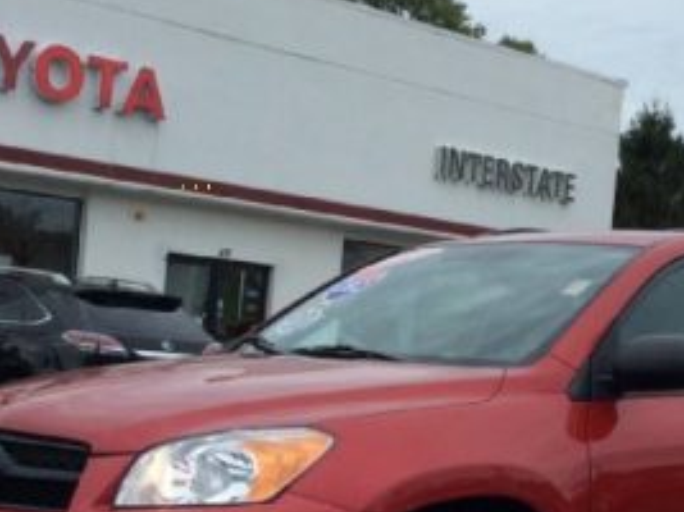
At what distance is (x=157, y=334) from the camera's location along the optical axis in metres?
14.4

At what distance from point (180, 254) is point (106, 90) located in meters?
2.56

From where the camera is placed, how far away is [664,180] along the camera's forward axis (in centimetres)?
4843

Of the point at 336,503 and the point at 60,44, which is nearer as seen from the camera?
the point at 336,503

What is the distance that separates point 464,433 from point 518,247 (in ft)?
4.69

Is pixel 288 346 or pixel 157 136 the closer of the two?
pixel 288 346

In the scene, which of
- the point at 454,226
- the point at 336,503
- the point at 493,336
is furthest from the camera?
the point at 454,226

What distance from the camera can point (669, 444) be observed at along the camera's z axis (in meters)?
5.05

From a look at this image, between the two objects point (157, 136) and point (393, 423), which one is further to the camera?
point (157, 136)

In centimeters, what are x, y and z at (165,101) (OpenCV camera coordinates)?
(-231, -204, 2224)

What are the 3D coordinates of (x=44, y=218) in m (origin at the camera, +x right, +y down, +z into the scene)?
(-3.72, -0.46, 21.36)

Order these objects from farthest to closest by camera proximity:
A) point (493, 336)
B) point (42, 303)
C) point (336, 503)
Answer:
point (42, 303)
point (493, 336)
point (336, 503)

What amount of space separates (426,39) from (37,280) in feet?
40.1

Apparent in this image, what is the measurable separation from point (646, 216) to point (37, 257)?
29.2 metres

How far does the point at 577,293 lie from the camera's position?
533cm

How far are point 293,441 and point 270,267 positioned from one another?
19.5 meters

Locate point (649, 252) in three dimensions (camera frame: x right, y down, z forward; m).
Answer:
(1.03, -0.01, 5.50)

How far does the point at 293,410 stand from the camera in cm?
449

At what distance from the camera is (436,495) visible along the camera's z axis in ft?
14.6

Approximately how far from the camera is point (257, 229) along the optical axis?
77.7 feet

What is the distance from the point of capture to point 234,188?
23022 mm

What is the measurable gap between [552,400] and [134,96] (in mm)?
17443

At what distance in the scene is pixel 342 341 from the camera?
5576mm
